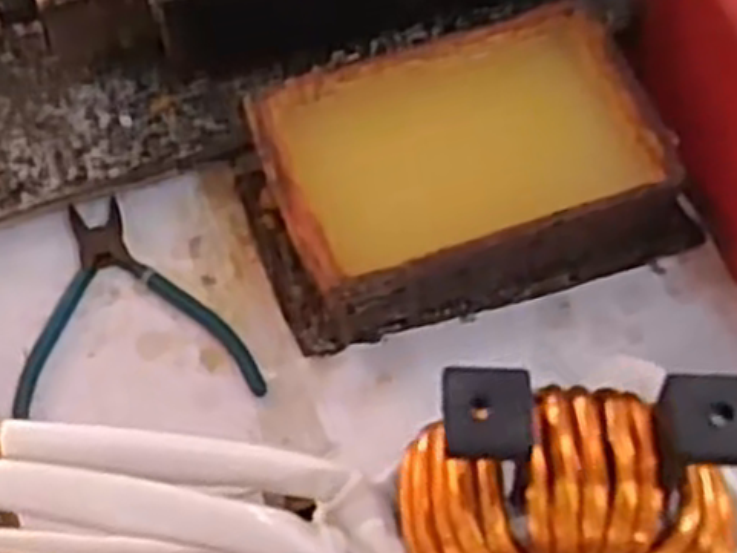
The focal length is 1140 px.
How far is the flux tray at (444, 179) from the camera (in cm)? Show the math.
Edges: (258, 244), (665, 131)
Real size ≈ 22.9 cm
Apparent size = √((665 − 258)² + (244 − 131)²) = 422 px
Depth = focal length × real size ÷ apparent size = 1140 × 22.9 ÷ 422 = 61.9 cm
